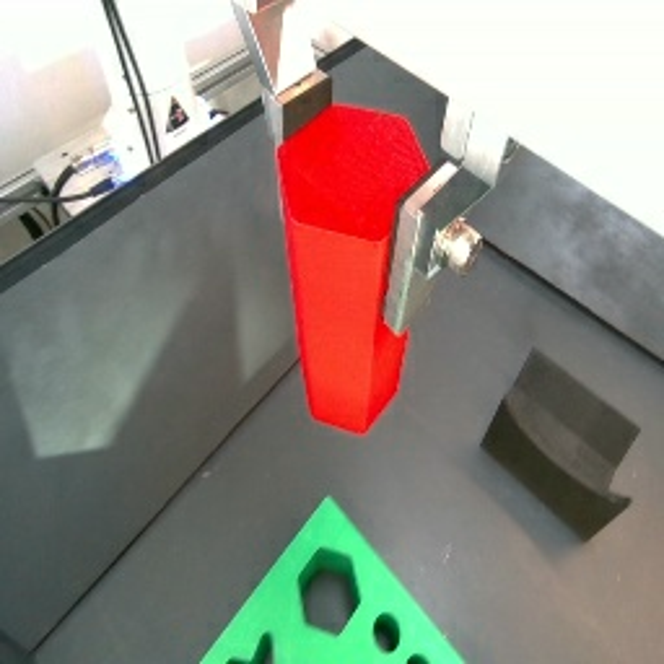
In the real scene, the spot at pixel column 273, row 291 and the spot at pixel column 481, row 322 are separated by 27.3 centimeters, point to point.
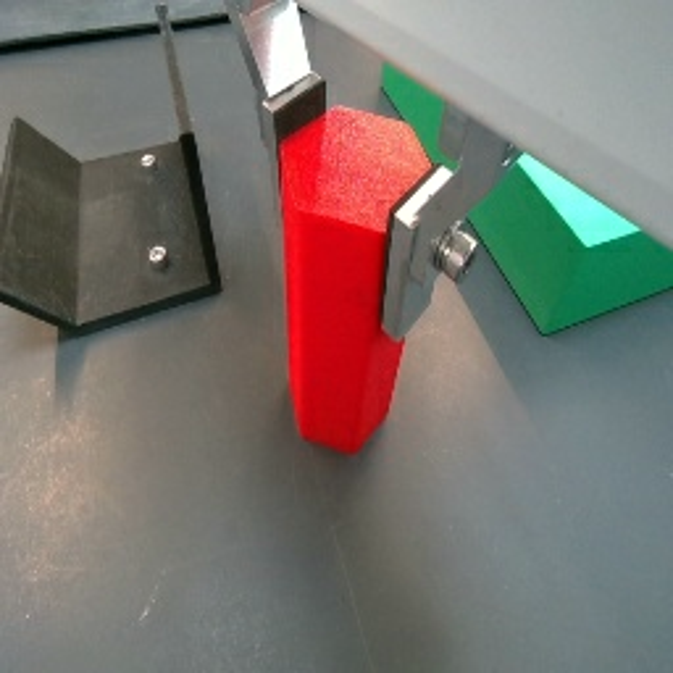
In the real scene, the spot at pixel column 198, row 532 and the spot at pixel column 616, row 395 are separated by 20.9 centimeters, point to point.
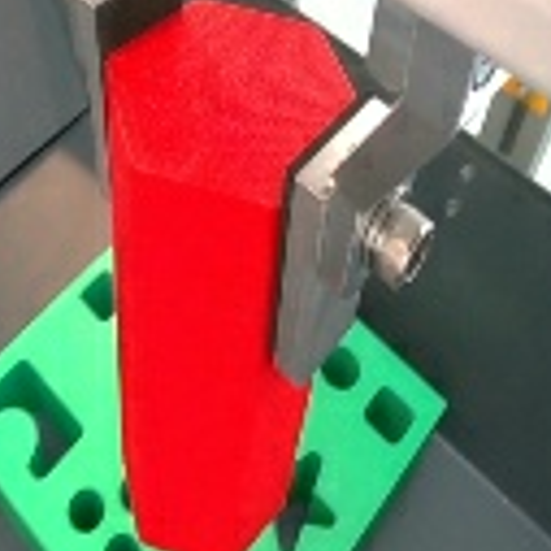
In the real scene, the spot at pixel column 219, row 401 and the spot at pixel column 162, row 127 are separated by 4.7 centimeters, point to point.
